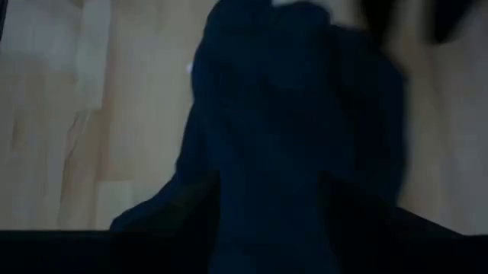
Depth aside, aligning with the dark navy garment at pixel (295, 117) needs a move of 2.9 centimetres right and 0.4 centimetres up.
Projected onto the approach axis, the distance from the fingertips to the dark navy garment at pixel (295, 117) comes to 8.7 centimetres.
